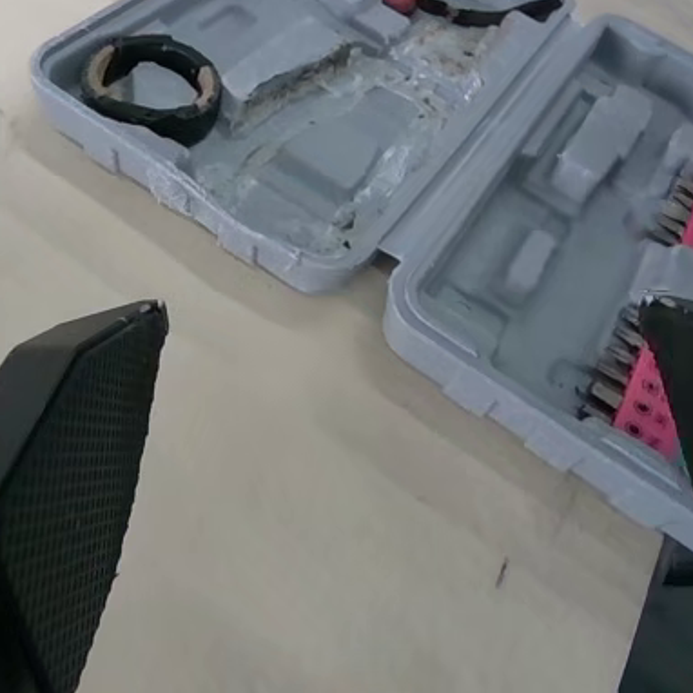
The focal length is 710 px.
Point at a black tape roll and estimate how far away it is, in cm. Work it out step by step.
Pixel: (185, 126)
Opposite edges: (89, 59), (220, 106)
Size in the image = sqrt((220 - 89)**2 + (106 - 59)**2) = 139 px
Real size ~ 4.3 cm
Distance = focal length * real size / size in the image = 710 * 4.3 / 139 = 22.0 cm
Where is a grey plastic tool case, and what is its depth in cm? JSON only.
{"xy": [508, 155], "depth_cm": 22.7}
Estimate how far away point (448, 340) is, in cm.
17.9
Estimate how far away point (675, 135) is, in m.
0.26
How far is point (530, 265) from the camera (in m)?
0.21
